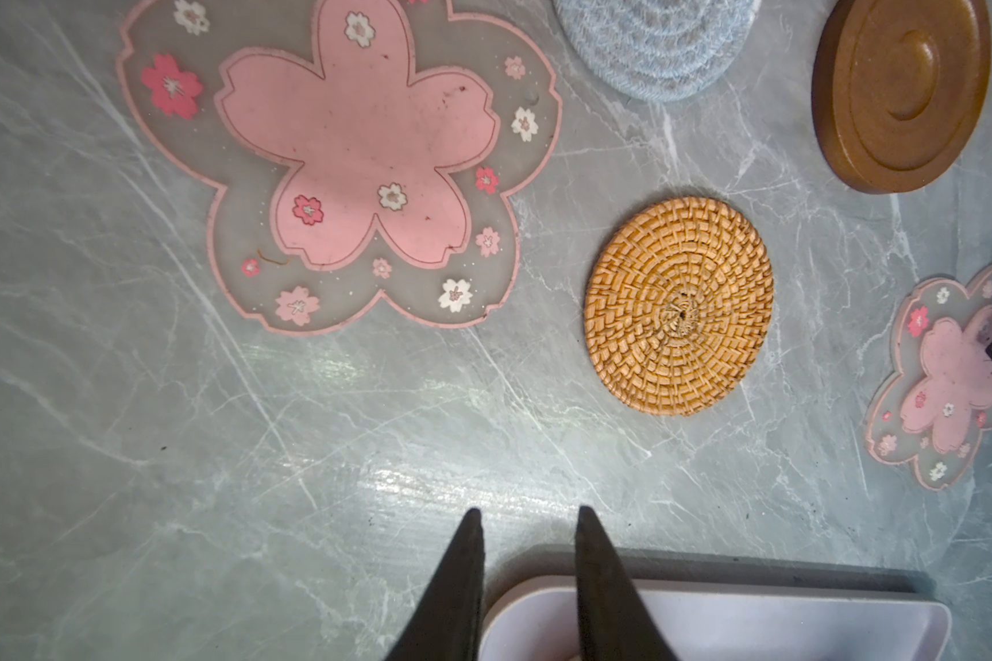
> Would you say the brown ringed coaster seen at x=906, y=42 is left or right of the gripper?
Right
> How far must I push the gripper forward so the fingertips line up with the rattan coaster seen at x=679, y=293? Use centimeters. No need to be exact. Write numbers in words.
Twelve centimetres
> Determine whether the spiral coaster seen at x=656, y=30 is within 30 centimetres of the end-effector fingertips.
Yes
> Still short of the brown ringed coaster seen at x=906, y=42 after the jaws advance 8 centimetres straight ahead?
Yes
